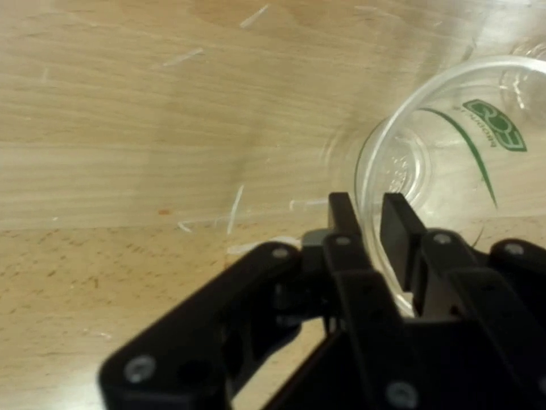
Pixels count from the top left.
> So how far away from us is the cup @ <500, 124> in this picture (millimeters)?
approx. 250 mm
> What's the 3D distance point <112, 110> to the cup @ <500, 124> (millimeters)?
approx. 224 mm
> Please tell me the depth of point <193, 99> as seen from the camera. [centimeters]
approx. 22.0 cm
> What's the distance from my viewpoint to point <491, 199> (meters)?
approx. 0.257 m
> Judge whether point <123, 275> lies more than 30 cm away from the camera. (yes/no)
no
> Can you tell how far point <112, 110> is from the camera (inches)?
approx. 8.4 in
